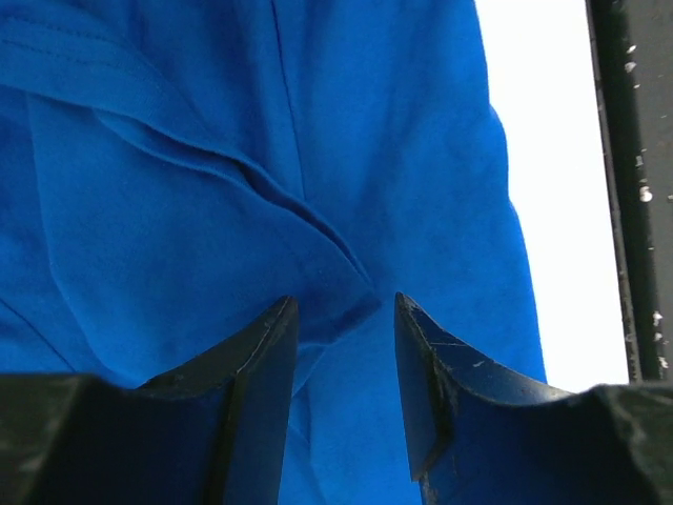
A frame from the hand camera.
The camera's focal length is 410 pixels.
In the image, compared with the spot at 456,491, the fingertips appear higher.
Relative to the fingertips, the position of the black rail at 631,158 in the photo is higher.
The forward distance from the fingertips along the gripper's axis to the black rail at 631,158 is 0.040 m.
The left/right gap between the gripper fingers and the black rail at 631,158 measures 0.103 m to the right.
